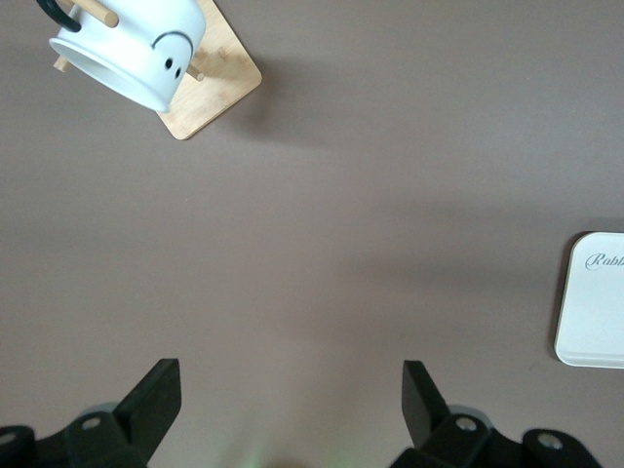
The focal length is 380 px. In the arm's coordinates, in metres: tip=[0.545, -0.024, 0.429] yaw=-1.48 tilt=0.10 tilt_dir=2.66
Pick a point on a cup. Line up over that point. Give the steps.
Cup: pixel (132, 49)
Spot straight below the gripper: (324, 229)
Error right in the image ≈ -0.127 m
Error up in the image ≈ 0.179 m
Image right, in the arm's axes = (cos(yaw), sin(yaw)) = (cos(-1.48), sin(-1.48)) = (0.091, -0.996)
Image up, in the arm's axes = (-sin(yaw), cos(yaw)) = (0.996, 0.091)
Move = error right × image right + error up × image up = -0.127 × (0.091, -0.996) + 0.179 × (0.996, 0.091) = (0.167, 0.143) m
New position = tip + move = (0.545, -0.024) + (0.167, 0.143) = (0.712, 0.119) m
Length of the move = √(0.167² + 0.143²) = 0.220 m
Lined up before moving (within 0.02 m)? 0.220 ≥ 0.02, so no
